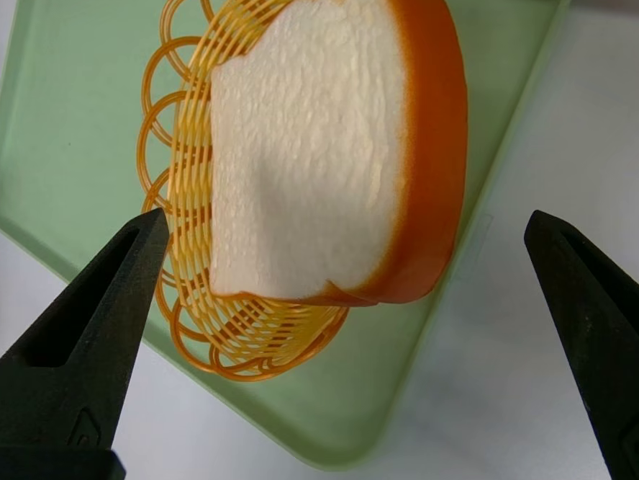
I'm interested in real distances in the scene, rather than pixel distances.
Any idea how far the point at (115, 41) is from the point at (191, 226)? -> 17.5 cm
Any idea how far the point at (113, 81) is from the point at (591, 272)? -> 31.5 cm
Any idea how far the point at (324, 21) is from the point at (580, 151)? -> 11.2 cm
